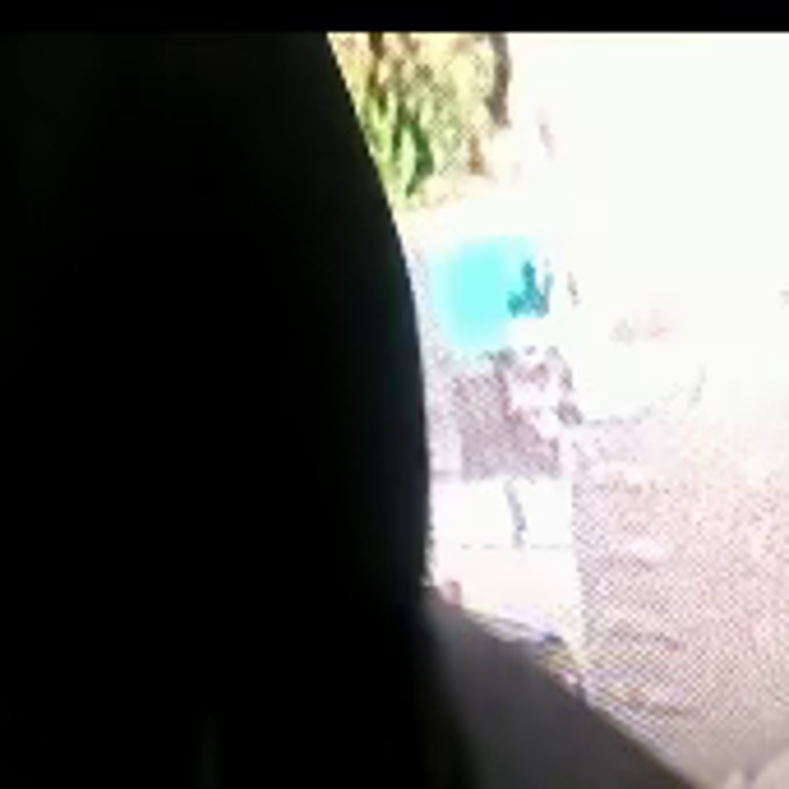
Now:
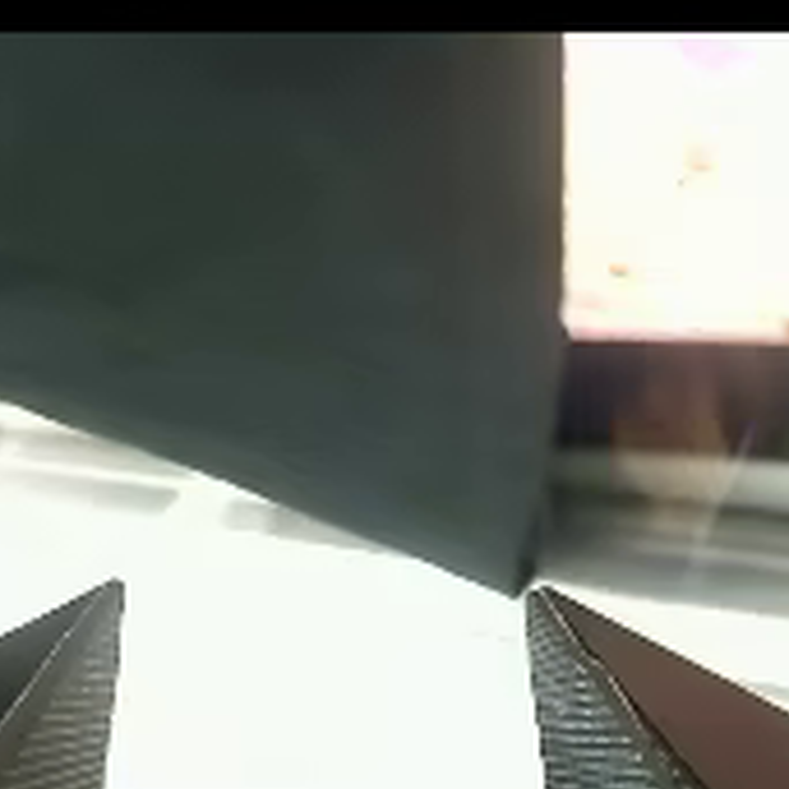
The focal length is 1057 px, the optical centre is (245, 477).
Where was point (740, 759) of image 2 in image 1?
on the gripper
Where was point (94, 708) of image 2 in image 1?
on the gripper
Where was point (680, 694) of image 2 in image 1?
on the gripper
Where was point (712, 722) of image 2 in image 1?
on the gripper
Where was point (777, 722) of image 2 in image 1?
on the gripper
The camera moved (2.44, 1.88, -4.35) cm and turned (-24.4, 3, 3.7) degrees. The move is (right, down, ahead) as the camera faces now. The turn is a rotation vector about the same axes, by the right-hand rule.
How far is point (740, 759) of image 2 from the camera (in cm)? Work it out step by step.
Same point in image 1: it moves with the camera, so can't triangulate
Depth ≈ 10.3 cm
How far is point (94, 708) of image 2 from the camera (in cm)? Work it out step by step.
Same point in image 1: it moves with the camera, so can't triangulate
Depth ≈ 15.2 cm
